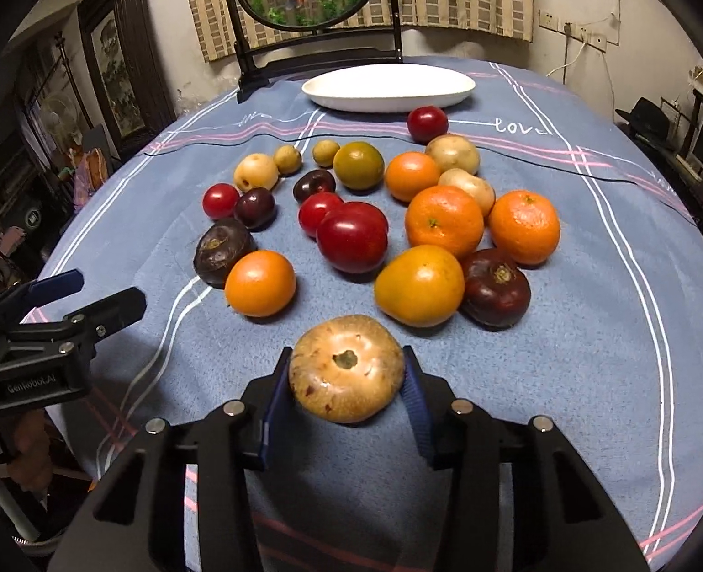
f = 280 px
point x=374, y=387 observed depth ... 0.097 m.
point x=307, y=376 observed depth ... 0.098 m.
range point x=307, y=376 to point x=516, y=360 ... 0.099 m.
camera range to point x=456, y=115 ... 0.282 m.
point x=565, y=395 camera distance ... 0.100 m.
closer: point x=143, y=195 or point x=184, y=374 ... Point x=184, y=374.
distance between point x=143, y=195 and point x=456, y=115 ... 0.412 m.
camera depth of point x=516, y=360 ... 0.117 m.
